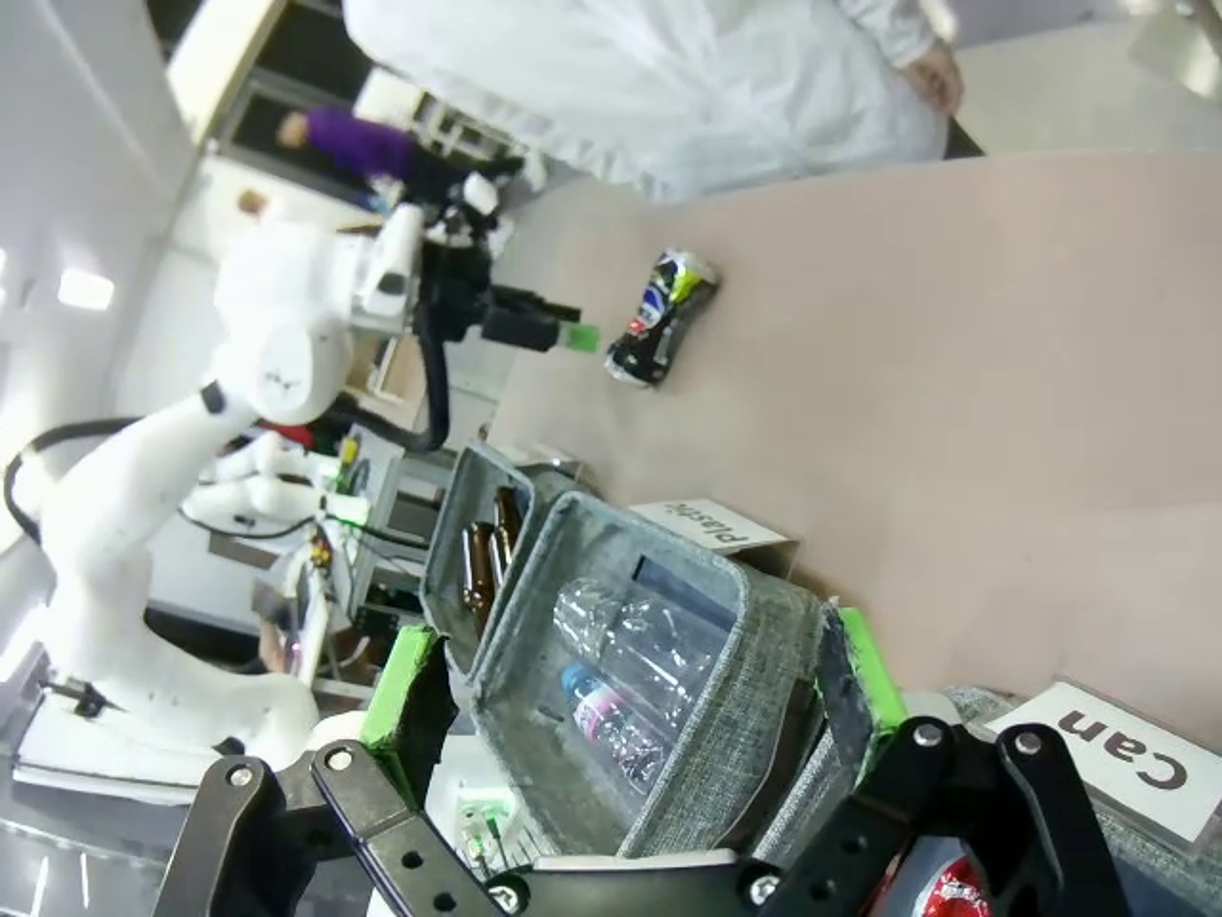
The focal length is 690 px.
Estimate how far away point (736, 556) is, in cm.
47.9
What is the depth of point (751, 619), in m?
0.362
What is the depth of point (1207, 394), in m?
0.244
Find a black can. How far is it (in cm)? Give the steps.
Location: (659, 318)
Edge pixels: (628, 381), (696, 259)
Apparent size = √((696 - 628)² + (381 - 259)²) = 140 px
Real size ≈ 13.5 cm
Depth = focal length × real size / apparent size = 690 × 13.5 / 140 = 66.5 cm
